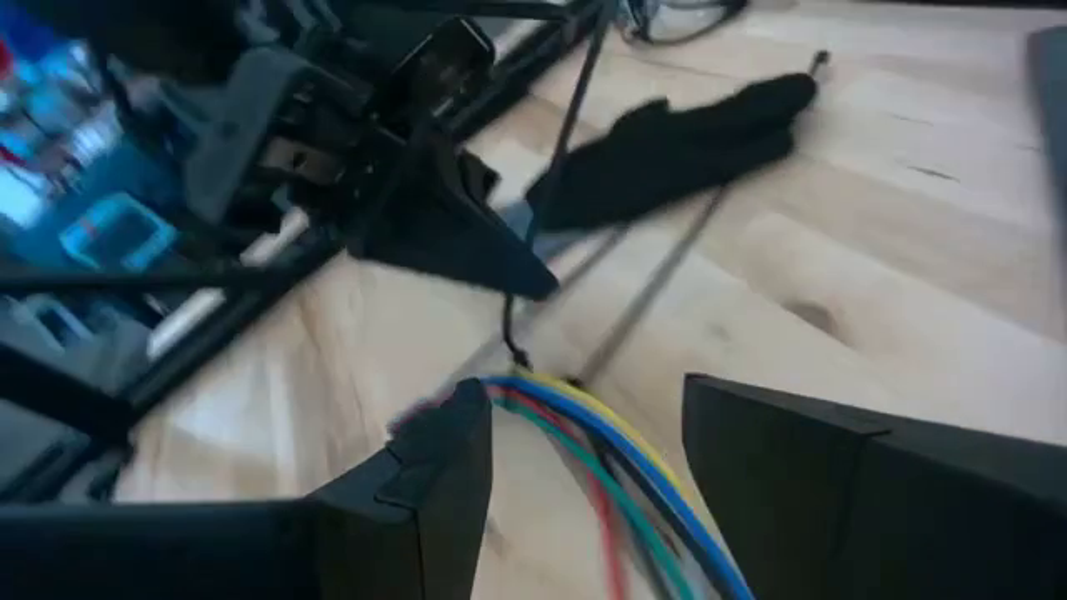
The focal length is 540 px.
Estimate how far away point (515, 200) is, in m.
0.45
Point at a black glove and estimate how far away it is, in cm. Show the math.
Pixel: (669, 155)
Opposite edges: (533, 204), (816, 91)
Apparent size = sqrt((816 - 533)^2 + (204 - 91)^2) = 305 px
True size: about 19.8 cm
Depth = focal length * true size / apparent size = 540 * 19.8 / 305 = 35.1 cm
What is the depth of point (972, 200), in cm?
24.5
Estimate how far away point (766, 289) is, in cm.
27.3
